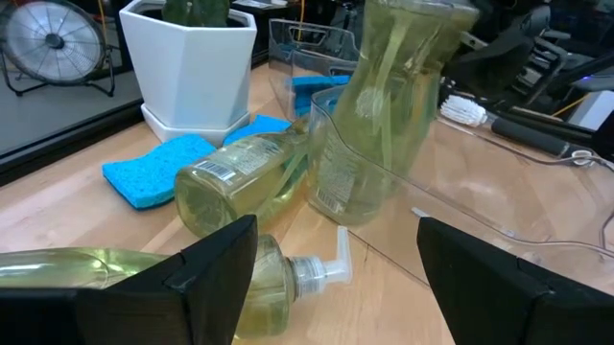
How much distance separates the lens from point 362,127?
0.267 meters

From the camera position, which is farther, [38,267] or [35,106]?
[35,106]

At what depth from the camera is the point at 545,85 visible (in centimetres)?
29.5

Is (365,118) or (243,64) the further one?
(243,64)

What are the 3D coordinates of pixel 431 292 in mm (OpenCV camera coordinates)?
(103, 100, 263)

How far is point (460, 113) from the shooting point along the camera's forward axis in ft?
1.986

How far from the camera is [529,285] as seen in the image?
0.062 metres

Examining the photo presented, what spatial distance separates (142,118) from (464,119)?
558mm

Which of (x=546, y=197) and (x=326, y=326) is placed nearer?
(x=326, y=326)

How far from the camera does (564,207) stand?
428mm

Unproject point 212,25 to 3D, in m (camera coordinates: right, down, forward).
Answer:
(-0.104, -0.161, 0.329)

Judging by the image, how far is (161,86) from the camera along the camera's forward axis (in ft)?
1.117

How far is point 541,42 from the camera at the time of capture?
11.22 inches

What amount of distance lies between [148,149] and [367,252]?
27.6cm

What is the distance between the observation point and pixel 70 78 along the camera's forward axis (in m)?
2.096

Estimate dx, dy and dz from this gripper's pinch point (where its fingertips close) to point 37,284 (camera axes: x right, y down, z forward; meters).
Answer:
(-0.137, 0.032, 0.034)

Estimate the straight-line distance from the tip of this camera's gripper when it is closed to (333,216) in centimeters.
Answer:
21.0

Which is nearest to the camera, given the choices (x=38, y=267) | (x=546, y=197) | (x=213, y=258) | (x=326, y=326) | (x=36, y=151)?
(x=213, y=258)

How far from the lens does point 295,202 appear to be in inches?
12.69

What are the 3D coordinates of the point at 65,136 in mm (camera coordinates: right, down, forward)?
(-260, -42, 328)

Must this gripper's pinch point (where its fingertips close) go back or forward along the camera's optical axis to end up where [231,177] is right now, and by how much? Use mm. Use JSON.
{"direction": "forward", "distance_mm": 123}

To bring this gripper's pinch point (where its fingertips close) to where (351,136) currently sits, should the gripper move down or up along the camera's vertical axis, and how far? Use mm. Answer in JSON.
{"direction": "up", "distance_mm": 53}

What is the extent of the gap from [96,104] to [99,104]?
0.054 feet

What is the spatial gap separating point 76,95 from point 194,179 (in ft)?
8.186

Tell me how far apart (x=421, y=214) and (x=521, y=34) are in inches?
7.93

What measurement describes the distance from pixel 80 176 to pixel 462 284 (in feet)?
1.145

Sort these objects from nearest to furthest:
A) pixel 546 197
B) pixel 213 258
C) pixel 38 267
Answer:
1. pixel 213 258
2. pixel 38 267
3. pixel 546 197
